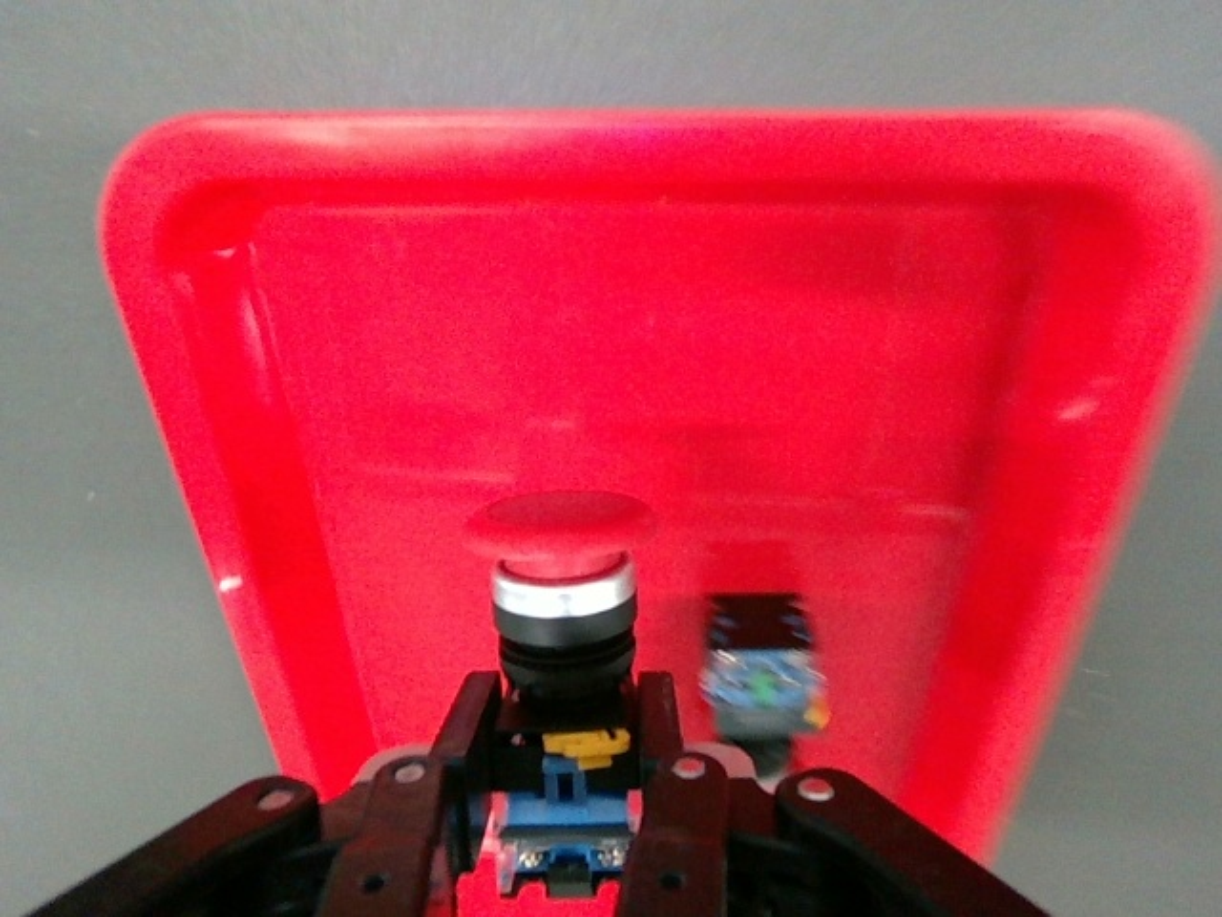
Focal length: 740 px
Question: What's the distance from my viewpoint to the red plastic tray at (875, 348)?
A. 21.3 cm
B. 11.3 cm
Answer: A

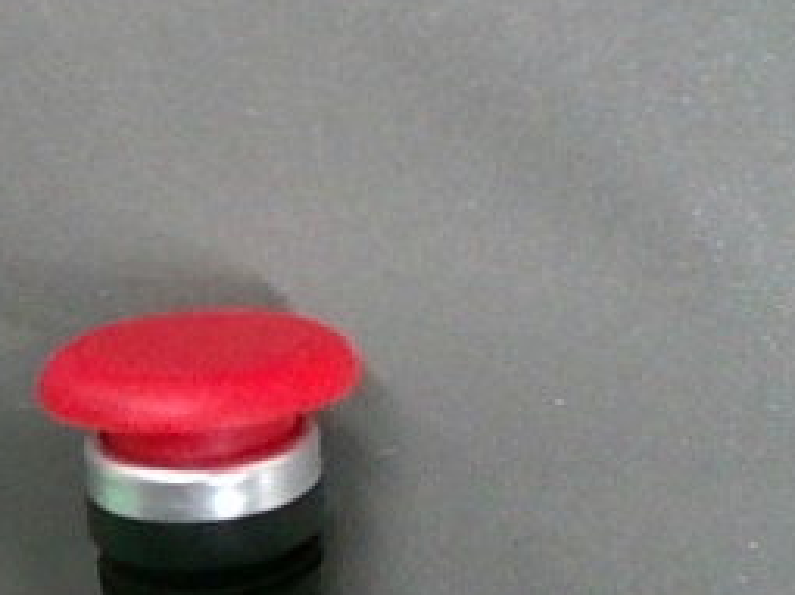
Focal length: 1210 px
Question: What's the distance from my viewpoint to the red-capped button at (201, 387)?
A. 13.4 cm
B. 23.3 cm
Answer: A

